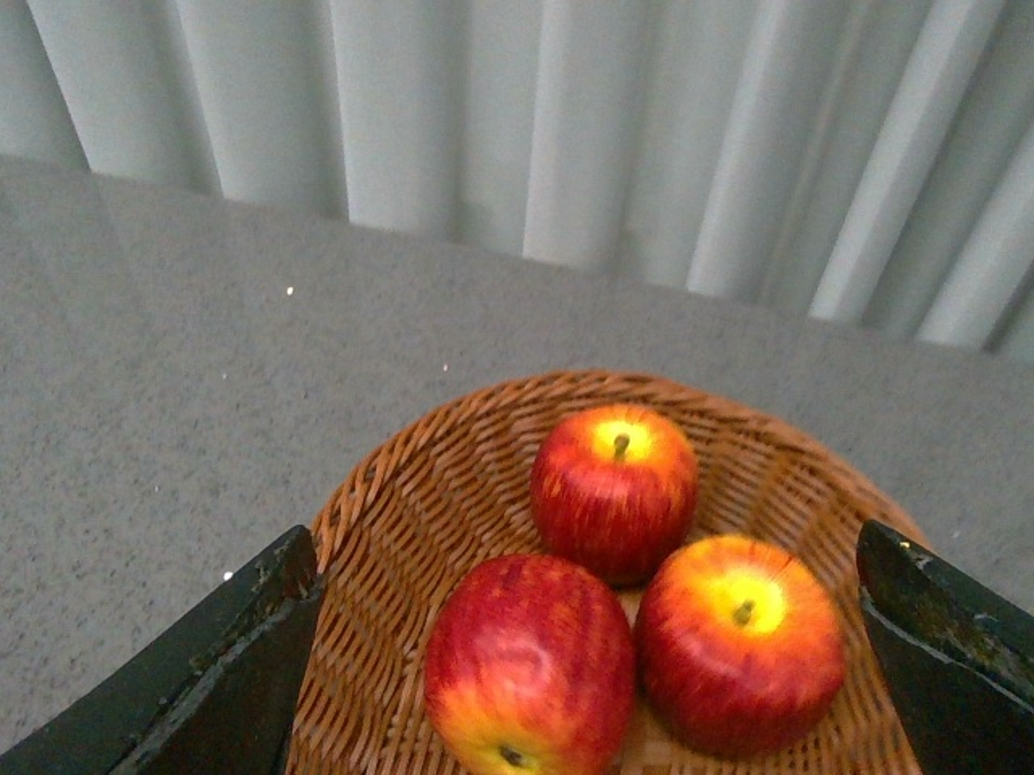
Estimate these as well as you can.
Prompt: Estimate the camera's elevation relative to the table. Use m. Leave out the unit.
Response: 0.258

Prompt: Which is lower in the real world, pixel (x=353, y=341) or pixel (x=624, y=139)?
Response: pixel (x=353, y=341)

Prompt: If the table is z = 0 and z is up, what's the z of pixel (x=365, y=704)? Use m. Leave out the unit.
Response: 0.020

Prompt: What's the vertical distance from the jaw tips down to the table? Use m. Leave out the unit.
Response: 0.179

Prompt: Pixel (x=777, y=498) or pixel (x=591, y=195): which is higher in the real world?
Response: pixel (x=591, y=195)

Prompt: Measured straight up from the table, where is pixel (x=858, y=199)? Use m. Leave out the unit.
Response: 0.097

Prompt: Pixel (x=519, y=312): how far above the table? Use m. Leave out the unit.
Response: 0.000

